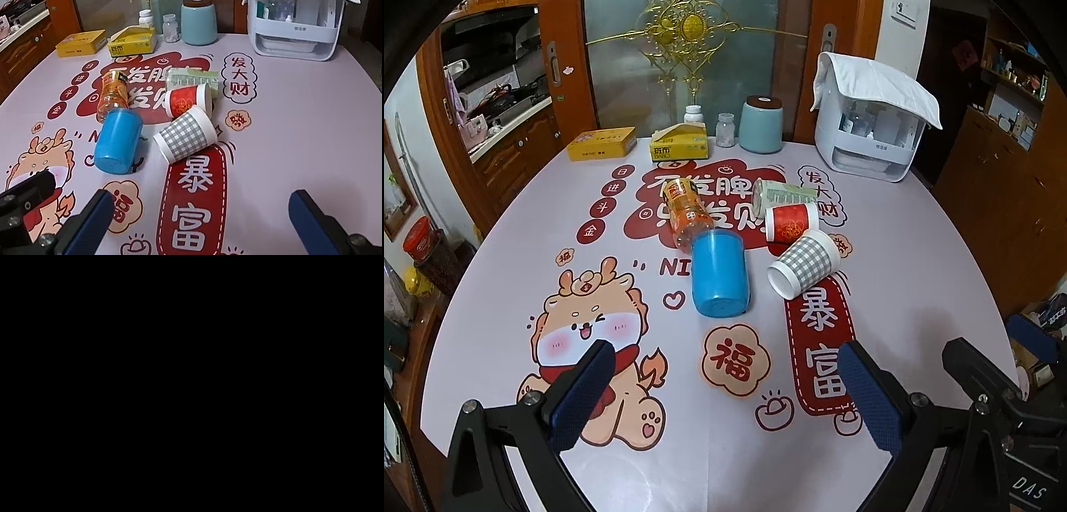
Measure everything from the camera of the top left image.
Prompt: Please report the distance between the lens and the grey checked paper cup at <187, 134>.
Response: approx. 34.0 centimetres

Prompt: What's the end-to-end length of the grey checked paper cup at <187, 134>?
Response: approx. 8.8 centimetres

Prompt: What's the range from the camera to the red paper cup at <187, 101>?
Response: approx. 39.7 centimetres

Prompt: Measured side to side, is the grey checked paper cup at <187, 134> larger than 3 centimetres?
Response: yes

